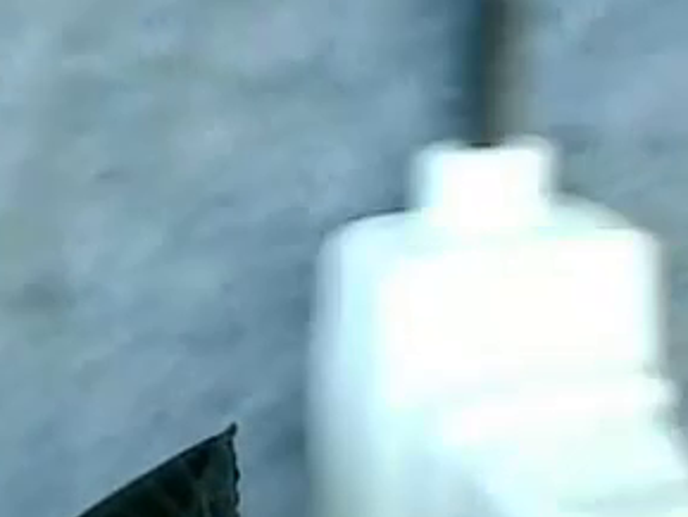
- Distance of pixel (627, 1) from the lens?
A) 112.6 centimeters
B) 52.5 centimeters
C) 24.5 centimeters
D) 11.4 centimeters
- D)
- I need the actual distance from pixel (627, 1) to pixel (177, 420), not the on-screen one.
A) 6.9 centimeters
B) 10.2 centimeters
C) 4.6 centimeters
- A)
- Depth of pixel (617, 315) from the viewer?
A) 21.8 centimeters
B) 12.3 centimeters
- B)
